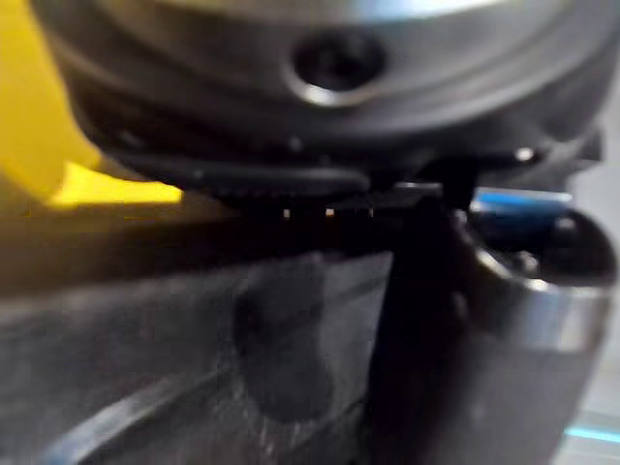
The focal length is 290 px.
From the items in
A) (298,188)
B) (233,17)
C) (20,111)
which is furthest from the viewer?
(20,111)

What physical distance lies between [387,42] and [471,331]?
0.048 metres

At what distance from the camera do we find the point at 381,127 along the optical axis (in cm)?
4.7

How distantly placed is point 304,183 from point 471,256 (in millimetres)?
35

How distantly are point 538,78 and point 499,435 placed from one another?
6.3 centimetres

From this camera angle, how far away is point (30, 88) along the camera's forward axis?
0.130m

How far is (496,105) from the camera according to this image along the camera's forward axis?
0.150ft

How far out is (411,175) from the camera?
2.45 inches

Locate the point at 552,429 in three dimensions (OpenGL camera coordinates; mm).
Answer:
(42, -33, -52)

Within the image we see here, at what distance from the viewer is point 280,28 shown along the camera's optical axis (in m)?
0.039

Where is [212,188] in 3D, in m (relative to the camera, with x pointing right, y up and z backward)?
(-0.025, 0.013, -0.065)

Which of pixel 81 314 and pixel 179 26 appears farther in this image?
pixel 81 314

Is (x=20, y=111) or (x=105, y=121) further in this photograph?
(x=20, y=111)

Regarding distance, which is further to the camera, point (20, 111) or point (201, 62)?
point (20, 111)

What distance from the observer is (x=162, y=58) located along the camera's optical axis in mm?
42

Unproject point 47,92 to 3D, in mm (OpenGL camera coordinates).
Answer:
(-128, 72, -131)

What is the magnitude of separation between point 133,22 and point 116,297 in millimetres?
60

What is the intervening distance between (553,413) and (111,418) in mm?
97

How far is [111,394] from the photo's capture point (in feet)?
0.236

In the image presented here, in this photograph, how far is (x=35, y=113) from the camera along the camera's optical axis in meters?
0.133

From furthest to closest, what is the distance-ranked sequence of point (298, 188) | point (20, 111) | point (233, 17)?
point (20, 111) → point (298, 188) → point (233, 17)

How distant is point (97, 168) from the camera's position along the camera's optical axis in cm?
13.7
